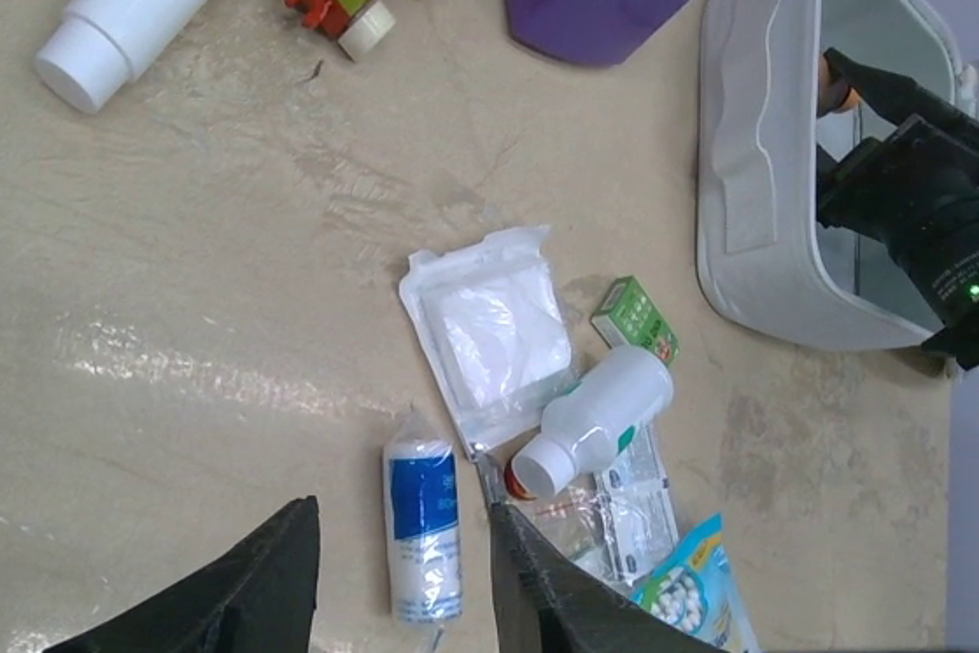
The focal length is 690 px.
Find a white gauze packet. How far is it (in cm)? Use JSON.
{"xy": [482, 301], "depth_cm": 33.4}
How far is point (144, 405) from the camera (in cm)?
26.7
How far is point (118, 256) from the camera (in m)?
0.264
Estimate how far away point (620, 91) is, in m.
0.435
